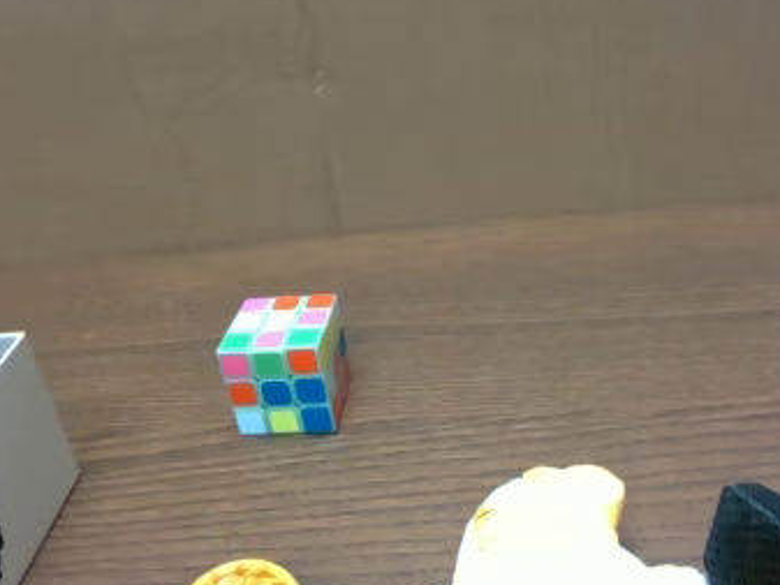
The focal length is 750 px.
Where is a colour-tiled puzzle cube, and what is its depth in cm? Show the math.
Location: (281, 354)
Edges: (279, 296), (287, 433)
Size in the image = √((287 − 279)² + (433 − 296)²) = 137 px
Physical size ≈ 7.5 cm
Distance from the camera = focal length × physical size / size in the image = 750 × 7.5 / 137 = 41.1 cm
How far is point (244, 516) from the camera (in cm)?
35.9
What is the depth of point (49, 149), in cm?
63.5
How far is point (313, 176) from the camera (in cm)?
61.5
